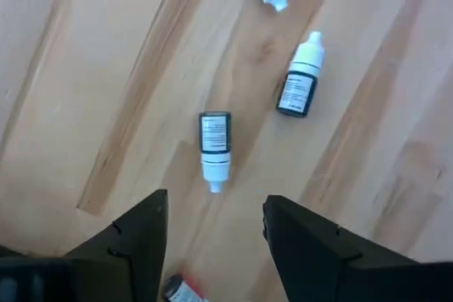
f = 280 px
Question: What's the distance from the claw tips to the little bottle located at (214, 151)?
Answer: 56 mm

